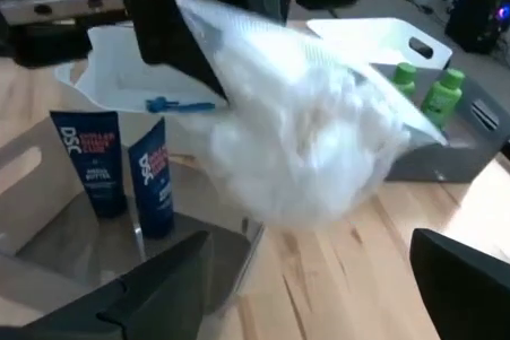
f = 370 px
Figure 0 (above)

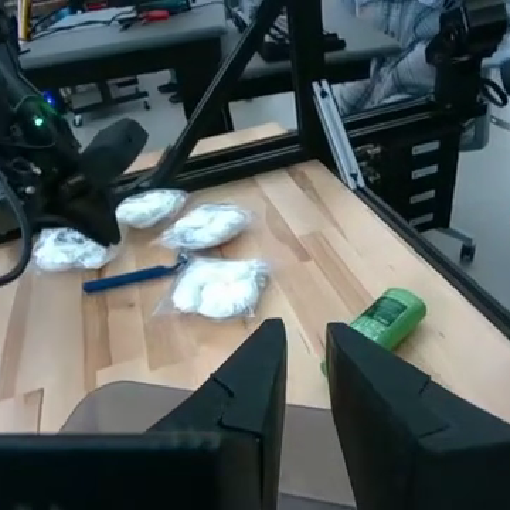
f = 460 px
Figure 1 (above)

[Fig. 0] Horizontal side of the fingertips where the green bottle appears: right
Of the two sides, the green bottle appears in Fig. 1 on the right.
